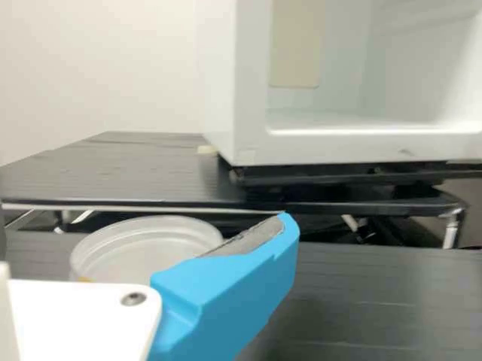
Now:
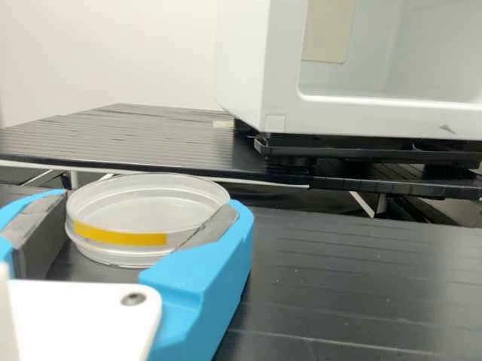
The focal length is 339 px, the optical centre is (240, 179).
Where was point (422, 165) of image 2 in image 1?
[392, 186]
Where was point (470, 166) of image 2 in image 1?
[435, 184]
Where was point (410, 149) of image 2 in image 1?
[374, 173]
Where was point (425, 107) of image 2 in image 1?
[385, 134]
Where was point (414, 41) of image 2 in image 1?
[381, 67]
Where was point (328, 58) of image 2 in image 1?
[303, 85]
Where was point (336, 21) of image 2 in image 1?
[308, 52]
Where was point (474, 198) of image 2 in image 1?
[436, 215]
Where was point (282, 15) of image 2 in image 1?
[249, 61]
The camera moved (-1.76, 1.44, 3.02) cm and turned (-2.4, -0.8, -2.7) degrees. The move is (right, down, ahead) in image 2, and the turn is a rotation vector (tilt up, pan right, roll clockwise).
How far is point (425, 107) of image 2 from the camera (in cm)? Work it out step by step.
Match in image 1: (385, 134)
Lens distortion: small
Corrected for the turn = (385, 134) rotated by (2.4, 0.8, 2.7) degrees = (394, 126)
Shift in x = 394 - 425 = -31 px
Pixels from centre = 394 - 240 = 154 px
Depth = (focal length · move right - pixels from centre · move ahead) / shift = (339 · (-1.76) - 154 · 3.02) / (-31) = (-596.64 - 465.08) / (-31) = -1061.72 / (-31) = 34.2 cm
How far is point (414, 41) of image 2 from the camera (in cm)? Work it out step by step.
Match in image 1: (381, 67)
Lens distortion: small
Corrected for the turn = (381, 67) rotated by (2.4, 0.8, 2.7) degrees = (394, 57)
Shift in x = 394 - 414 = -20 px
Pixels from centre = 394 - 240 = 154 px
Depth = (focal length · move right - pixels from centre · move ahead) / shift = (339 · (-1.76) - 154 · 3.02) / (-20) = (-596.64 - 465.08) / (-20) = -1061.72 / (-20) = 53.1 cm
